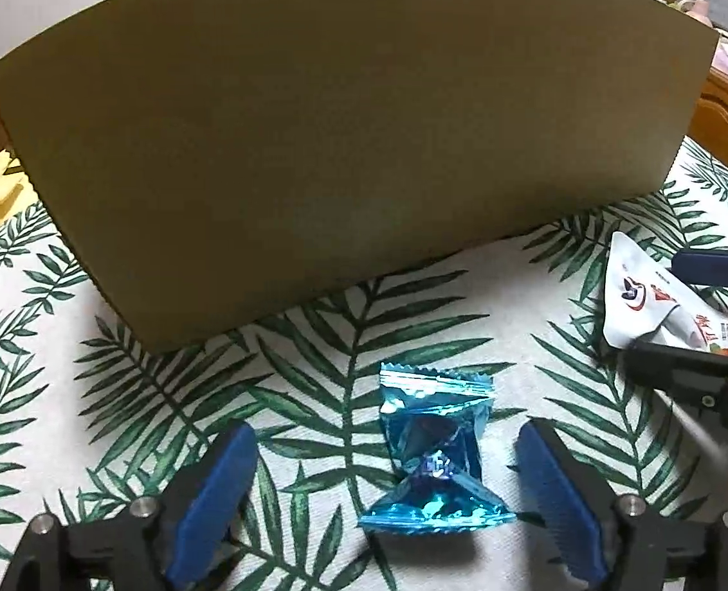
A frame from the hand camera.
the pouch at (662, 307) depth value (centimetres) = 12.3
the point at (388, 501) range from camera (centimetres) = 8.8
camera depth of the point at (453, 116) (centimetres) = 11.2
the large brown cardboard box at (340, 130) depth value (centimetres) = 10.3
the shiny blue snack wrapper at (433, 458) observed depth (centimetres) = 9.1
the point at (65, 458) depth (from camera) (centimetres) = 11.2
